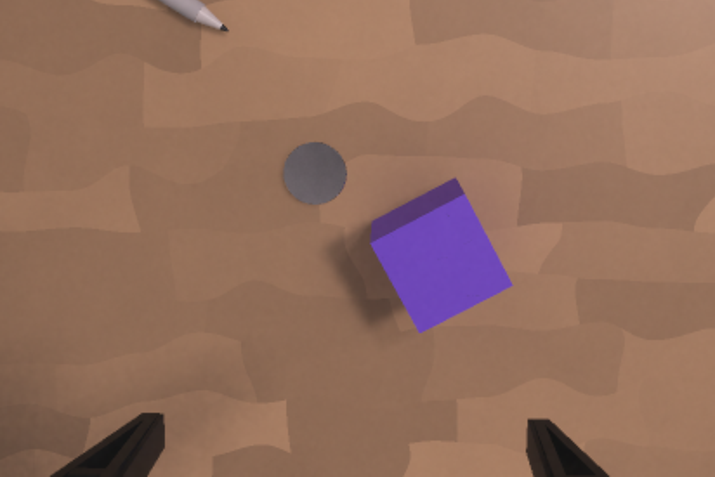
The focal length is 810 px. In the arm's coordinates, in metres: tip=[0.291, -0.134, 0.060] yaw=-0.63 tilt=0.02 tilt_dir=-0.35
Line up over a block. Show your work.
Block: at (438, 255)
Spot straight below the gripper: (365, 247)
Gap right in the image ≈ 0.024 m
Gap up in the image ≈ 0.006 m
Image right, in the arm's axes = (cos(yaw), sin(yaw)) = (cos(-0.63), sin(-0.63)) = (0.808, -0.589)
Image up, in the arm's axes = (-sin(yaw), cos(yaw)) = (0.589, 0.808)
Move = gap right * image right + gap up * image up = 0.024 * (0.808, -0.589) + 0.006 * (0.589, 0.808) = (0.023, -0.009) m
Goal = tip + move = (0.291, -0.134) + (0.023, -0.009) = (0.314, -0.143) m
Length of the move = sqrt(0.023^2 + (-0.009)^2) = 0.025 m
Lined up before moving (within 0.02 m)? 0.025 >= 0.02, so no
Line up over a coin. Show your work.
Coin: at (314, 172)
Spot straight below the gripper: (365, 247)
Gap right in the image ≈ -0.019 m
Gap up in the image ≈ 0.028 m
Image right, in the arm's axes = (cos(yaw), sin(yaw)) = (cos(-0.63), sin(-0.63)) = (0.808, -0.589)
Image up, in the arm's axes = (-sin(yaw), cos(yaw)) = (0.589, 0.808)
Move = gap right * image right + gap up * image up = -0.019 * (0.808, -0.589) + 0.028 * (0.589, 0.808) = (0.001, 0.034) m
Goal = tip + move = (0.291, -0.134) + (0.001, 0.034) = (0.292, -0.100) m
Length of the move = sqrt(0.001^2 + 0.034^2) = 0.034 m
Lined up before moving (within 0.02 m)? 0.034 >= 0.02, so no
